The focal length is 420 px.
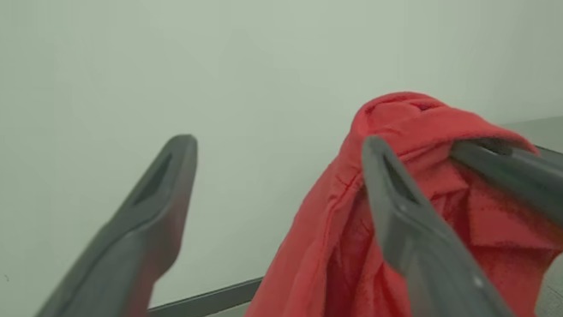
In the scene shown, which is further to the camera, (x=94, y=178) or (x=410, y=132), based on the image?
(x=94, y=178)

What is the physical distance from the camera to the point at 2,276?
562 millimetres

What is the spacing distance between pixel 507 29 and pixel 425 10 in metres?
0.223

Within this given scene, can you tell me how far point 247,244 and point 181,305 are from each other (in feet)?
0.505

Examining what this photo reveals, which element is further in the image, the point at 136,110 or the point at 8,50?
the point at 136,110

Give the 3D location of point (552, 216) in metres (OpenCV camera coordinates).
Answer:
(0.098, 0.021, 0.150)

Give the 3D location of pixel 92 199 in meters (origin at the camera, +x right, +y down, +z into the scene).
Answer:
(-0.259, 0.056, 0.572)

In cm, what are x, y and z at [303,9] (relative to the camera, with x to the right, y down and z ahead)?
(3.3, -21.2, 57.8)

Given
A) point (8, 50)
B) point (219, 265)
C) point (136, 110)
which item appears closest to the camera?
point (8, 50)

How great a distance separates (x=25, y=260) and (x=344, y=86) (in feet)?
1.761

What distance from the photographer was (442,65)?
2.449 ft

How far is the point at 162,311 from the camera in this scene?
71.4 centimetres

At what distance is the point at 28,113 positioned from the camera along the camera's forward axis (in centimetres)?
48.6

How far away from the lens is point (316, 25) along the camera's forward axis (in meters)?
0.598

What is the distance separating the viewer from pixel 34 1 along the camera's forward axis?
0.435 m

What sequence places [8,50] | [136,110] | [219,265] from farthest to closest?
[219,265] → [136,110] → [8,50]

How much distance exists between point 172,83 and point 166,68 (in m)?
0.022

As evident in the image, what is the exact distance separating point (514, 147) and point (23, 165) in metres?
0.542

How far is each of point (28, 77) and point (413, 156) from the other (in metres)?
0.473

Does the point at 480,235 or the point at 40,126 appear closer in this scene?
the point at 480,235

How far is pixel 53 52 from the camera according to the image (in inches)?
18.38

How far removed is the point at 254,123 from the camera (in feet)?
2.079

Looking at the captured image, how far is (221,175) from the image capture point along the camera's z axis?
65.0 centimetres
